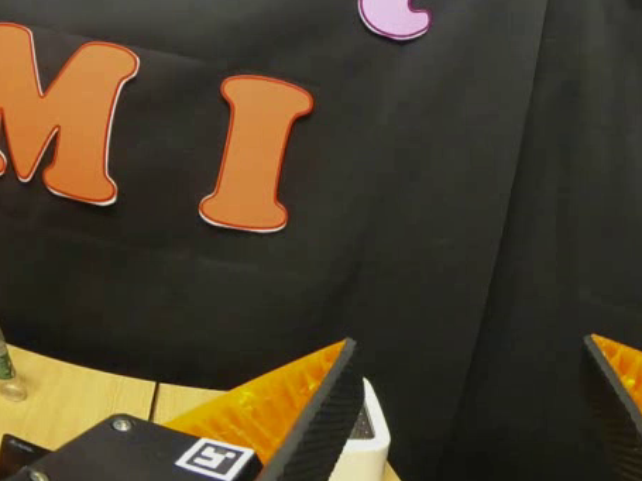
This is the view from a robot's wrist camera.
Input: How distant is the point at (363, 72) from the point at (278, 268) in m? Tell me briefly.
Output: Roughly 0.410 m in a straight line.
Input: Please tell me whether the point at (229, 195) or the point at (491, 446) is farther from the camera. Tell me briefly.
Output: I think the point at (491, 446).
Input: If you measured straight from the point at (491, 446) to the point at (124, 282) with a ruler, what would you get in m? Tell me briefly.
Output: Best guess: 0.848 m.
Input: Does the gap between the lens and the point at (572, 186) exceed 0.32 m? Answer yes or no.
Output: yes
